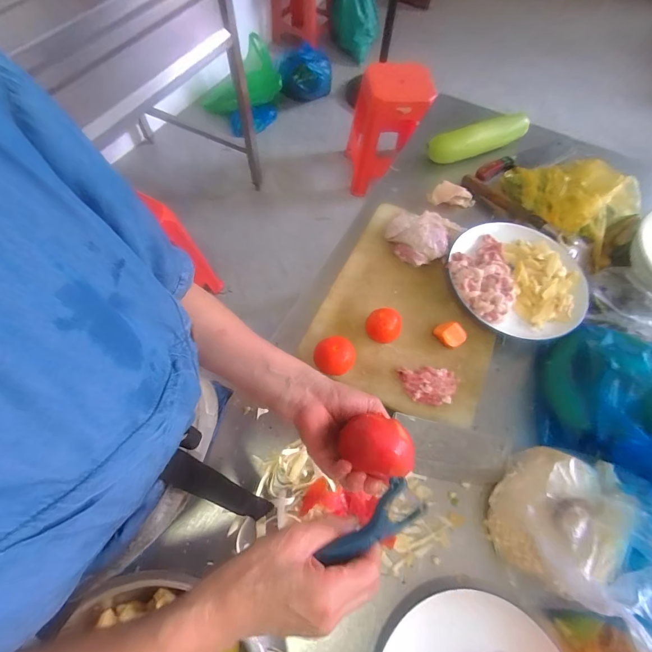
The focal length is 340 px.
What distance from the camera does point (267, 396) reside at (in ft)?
1.179

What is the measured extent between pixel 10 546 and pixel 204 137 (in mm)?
1900

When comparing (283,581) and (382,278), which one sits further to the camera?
(382,278)

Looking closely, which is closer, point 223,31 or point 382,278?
point 382,278

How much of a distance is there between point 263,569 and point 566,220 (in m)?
0.779

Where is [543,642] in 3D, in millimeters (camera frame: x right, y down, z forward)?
(262, 380, 405)

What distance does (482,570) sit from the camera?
0.469 metres

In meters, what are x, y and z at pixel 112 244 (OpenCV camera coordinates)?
(-0.145, -0.056, 0.230)

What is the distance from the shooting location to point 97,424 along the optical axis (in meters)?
0.193

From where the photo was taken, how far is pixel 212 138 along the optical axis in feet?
5.518

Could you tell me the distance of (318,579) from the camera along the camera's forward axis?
0.237 metres

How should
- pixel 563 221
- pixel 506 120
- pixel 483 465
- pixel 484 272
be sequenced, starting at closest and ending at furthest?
1. pixel 483 465
2. pixel 484 272
3. pixel 563 221
4. pixel 506 120

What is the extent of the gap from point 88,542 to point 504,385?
0.603 meters

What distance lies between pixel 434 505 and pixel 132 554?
0.383 metres

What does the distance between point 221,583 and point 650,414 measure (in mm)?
547

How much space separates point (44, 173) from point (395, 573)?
0.560 meters

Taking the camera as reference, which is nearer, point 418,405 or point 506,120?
point 418,405

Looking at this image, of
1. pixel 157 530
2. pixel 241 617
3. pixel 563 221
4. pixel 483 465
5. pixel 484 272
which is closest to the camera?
pixel 241 617

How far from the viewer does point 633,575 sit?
0.358 metres

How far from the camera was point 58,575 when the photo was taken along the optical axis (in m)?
0.197

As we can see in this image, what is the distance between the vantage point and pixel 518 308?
0.609m

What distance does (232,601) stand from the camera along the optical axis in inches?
9.14

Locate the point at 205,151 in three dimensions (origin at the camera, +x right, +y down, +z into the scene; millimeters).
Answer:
(-614, -891, 1720)
